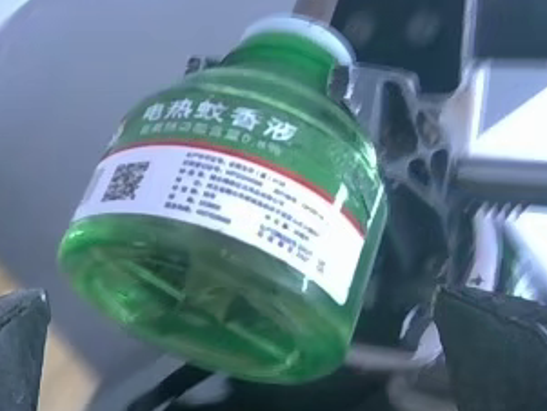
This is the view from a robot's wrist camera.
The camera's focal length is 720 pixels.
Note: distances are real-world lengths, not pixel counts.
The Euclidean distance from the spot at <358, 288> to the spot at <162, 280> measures 1.2 inches.
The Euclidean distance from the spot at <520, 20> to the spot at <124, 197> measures 5.2 inches.
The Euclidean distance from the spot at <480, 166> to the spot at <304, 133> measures 3.4 inches.
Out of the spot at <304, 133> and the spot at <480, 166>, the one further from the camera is the spot at <480, 166>.
